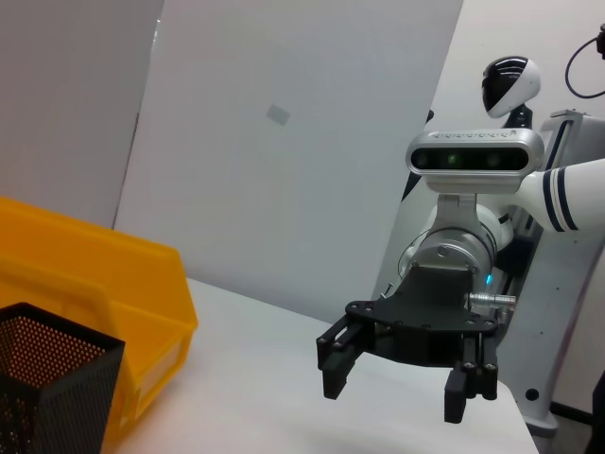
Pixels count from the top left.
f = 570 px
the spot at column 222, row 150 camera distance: 84.1 cm
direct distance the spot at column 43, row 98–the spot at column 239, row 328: 34.0 cm
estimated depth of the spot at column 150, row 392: 43.9 cm
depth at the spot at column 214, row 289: 82.6 cm
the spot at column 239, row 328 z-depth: 70.4 cm
